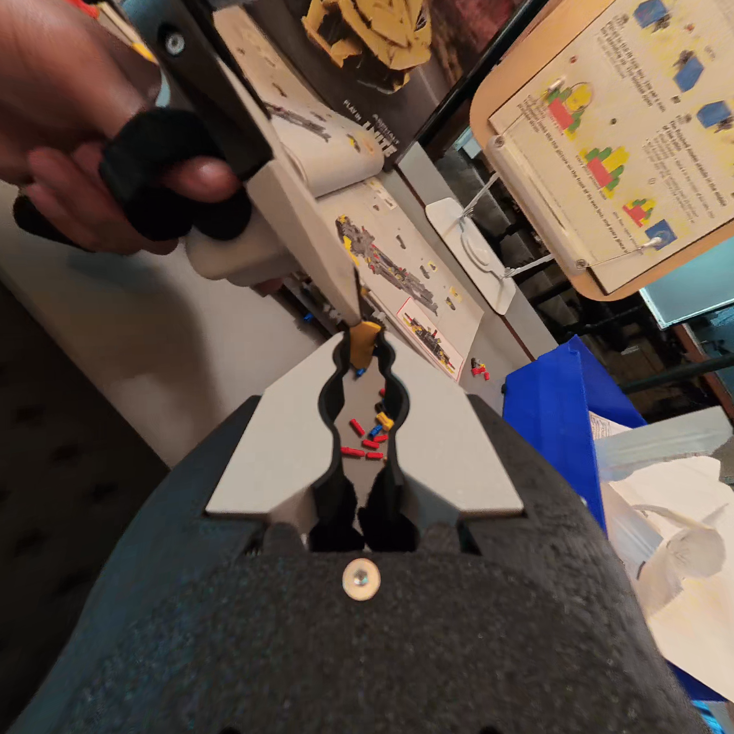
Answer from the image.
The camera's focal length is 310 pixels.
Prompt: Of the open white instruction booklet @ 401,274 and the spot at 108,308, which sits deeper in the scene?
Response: The open white instruction booklet @ 401,274.

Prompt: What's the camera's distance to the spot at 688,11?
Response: Approximately 334 millimeters.

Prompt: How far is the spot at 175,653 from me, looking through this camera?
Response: Approximately 42 millimeters.

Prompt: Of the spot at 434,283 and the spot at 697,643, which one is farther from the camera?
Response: The spot at 434,283.

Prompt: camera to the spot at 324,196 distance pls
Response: Approximately 341 millimeters.

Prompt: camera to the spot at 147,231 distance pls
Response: Approximately 118 millimeters.

